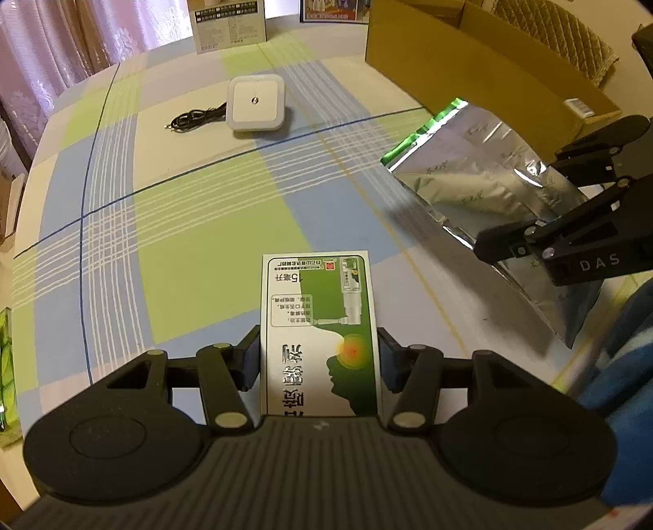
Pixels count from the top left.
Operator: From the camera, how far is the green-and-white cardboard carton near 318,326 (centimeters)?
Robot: About 13.5 cm
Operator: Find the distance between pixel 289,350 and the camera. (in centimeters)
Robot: About 13.0 cm
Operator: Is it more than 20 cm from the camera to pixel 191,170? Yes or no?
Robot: Yes
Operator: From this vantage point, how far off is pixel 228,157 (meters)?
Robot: About 0.303 m
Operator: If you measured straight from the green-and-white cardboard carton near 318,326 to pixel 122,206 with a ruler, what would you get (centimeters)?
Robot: About 26.4 cm
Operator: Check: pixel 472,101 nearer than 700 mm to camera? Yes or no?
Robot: Yes
